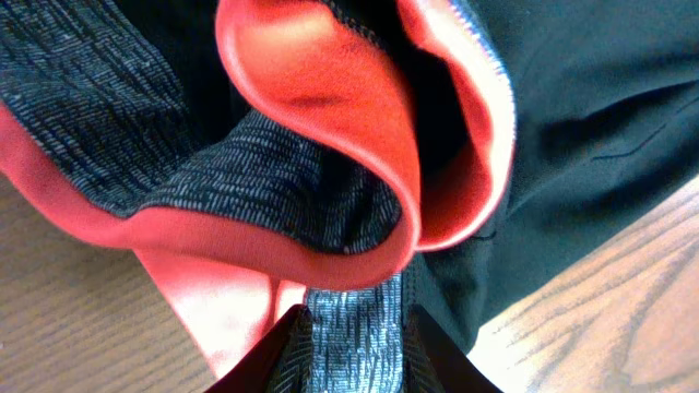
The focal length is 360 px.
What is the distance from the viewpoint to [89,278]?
0.374ft

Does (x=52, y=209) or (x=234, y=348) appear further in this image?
(x=234, y=348)

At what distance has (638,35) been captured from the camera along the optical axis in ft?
0.495

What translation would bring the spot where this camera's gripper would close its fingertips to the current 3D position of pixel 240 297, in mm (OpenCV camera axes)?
(-36, 0, 22)

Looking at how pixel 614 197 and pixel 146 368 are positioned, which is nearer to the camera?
pixel 146 368

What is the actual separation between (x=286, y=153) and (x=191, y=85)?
41 millimetres

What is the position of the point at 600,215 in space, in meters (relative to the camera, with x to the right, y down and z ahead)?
(0.110, 0.008, 0.156)

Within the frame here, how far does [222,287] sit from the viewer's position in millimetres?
116

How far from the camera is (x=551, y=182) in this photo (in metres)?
0.147

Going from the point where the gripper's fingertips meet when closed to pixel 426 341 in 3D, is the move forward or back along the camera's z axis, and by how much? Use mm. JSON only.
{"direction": "back", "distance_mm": 24}

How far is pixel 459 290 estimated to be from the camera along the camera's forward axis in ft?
0.472

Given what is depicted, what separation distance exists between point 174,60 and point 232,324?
8.5 centimetres

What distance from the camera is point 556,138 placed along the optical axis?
0.482ft

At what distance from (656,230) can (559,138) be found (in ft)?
0.268

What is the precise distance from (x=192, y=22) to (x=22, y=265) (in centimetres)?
9.2

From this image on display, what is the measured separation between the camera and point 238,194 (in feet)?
0.260

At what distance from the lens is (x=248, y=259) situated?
77 mm

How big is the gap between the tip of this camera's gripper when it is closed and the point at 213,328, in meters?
0.052

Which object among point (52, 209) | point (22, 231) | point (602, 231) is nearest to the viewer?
point (52, 209)

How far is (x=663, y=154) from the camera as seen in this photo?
0.527ft

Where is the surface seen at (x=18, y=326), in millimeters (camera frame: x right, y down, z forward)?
(-105, 41, 111)

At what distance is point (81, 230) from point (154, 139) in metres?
0.030

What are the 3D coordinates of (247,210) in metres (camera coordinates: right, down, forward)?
(-0.023, 0.003, 0.078)

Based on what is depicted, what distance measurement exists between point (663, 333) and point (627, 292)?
37 mm

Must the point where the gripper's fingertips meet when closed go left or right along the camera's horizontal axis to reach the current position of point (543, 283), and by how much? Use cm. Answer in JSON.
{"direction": "right", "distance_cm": 8.6}

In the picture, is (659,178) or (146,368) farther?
(659,178)

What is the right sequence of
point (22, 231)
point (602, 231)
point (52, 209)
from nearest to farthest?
point (52, 209) < point (22, 231) < point (602, 231)
